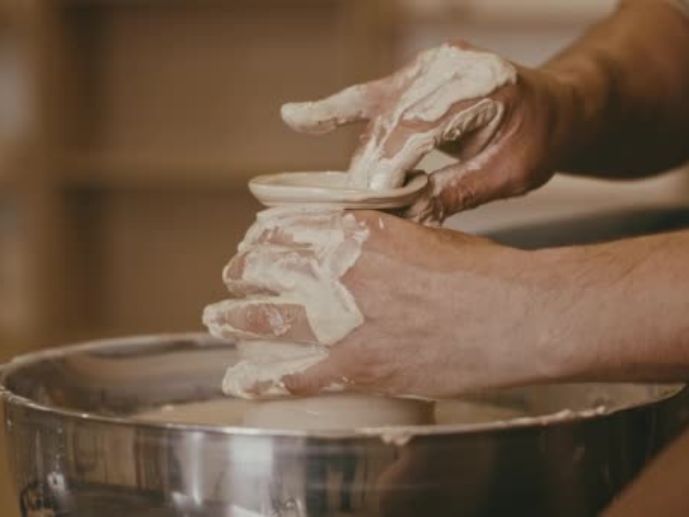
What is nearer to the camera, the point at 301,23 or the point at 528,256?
the point at 528,256

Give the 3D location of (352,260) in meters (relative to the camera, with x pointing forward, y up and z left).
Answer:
(0.71, 0.00, 0.00)

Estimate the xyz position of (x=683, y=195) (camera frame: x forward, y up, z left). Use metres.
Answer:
(2.82, 0.15, -0.80)

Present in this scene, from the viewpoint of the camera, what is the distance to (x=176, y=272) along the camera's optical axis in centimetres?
330

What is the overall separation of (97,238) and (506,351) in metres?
2.69

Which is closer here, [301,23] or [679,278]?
[679,278]

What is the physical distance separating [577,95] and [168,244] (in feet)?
7.88

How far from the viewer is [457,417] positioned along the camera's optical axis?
90 centimetres

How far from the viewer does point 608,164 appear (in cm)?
113

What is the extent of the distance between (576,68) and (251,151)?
2.13m

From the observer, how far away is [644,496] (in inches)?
21.5

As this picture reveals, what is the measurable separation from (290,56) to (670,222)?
215 centimetres

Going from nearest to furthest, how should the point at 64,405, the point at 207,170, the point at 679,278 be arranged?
the point at 679,278 < the point at 64,405 < the point at 207,170

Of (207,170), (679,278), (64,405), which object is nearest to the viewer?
(679,278)

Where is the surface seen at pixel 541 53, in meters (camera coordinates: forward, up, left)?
(3.14, 0.54, -0.52)

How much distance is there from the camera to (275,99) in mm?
3206

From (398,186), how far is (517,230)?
14.5 inches

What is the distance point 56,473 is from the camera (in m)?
0.73

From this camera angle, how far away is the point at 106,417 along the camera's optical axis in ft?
2.25

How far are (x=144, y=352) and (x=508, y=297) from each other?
388 millimetres

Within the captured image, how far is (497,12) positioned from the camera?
2852mm

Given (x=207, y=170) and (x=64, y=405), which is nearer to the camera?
(x=64, y=405)

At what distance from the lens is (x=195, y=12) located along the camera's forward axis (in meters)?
3.17
